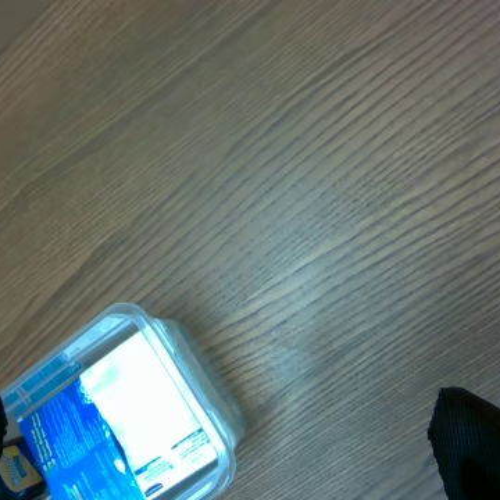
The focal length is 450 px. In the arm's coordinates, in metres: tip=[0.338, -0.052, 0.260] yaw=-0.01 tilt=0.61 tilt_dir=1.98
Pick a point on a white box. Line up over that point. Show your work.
White box: pixel (143, 403)
Going straight down, the gripper lands at: (308, 334)
Offset right in the picture ≈ -0.119 m
Offset up in the picture ≈ -0.051 m
Picture right, in the arm's axes = (cos(yaw), sin(yaw)) = (cos(-0.01), sin(-0.01)) = (1.000, -0.010)
Picture up, in the arm's axes = (-sin(yaw), cos(yaw)) = (0.010, 1.000)
Move = offset right * picture right + offset up * picture up = -0.119 * (1.000, -0.010) + (-0.051) * (0.010, 1.000) = (-0.120, -0.050) m
Target = tip + move = (0.338, -0.052) + (-0.120, -0.050) = (0.218, -0.102) m
Length of the move = sqrt((-0.120)^2 + (-0.050)^2) = 0.130 m
Lined up before moving (within 0.02 m)? 0.130 >= 0.02, so no
